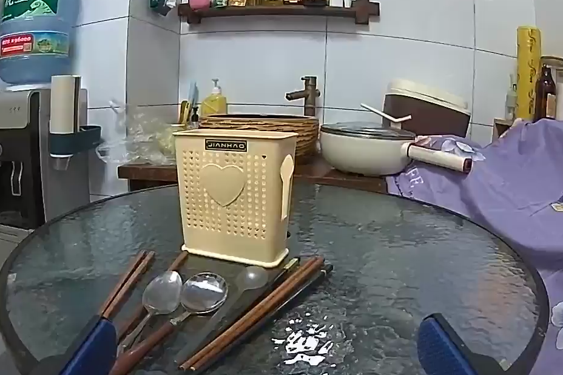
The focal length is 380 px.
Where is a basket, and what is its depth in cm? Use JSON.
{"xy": [306, 127], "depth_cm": 108.6}
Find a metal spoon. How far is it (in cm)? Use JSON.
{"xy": [161, 297], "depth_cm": 34.7}
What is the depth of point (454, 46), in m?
1.210
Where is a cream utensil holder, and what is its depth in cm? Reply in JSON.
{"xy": [232, 174], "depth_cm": 43.0}
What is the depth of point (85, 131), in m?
1.007
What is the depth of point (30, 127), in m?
0.878
